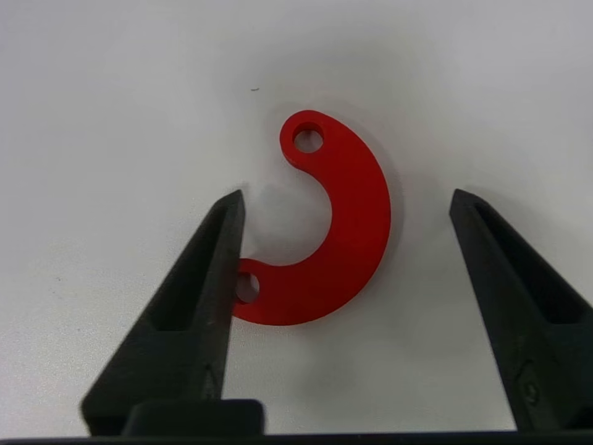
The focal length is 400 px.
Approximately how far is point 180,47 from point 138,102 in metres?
0.02

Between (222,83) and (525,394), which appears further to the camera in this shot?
(222,83)

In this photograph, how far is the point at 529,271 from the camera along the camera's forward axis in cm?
9.0

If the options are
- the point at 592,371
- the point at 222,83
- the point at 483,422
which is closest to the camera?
the point at 592,371

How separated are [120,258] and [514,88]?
14.5 centimetres

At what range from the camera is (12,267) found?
14.0 centimetres

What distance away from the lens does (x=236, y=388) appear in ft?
0.42

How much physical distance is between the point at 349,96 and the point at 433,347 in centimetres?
8.7

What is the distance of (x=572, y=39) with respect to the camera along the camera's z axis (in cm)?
13.0

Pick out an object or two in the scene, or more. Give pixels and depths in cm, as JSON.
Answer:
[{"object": "red C-shaped curve", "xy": [336, 235], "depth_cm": 12.3}, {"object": "table", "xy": [53, 124], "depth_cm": 14.5}]

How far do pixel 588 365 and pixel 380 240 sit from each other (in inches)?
2.50

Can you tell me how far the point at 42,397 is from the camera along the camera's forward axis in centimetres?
13.4

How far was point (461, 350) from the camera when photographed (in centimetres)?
12.2

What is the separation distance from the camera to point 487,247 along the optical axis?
0.314ft

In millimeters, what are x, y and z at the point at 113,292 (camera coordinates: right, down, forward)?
(-60, 23, 135)

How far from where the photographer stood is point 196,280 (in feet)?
0.31

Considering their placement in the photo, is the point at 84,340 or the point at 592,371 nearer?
the point at 592,371

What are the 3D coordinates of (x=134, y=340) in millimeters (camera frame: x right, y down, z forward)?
(-31, 22, 78)
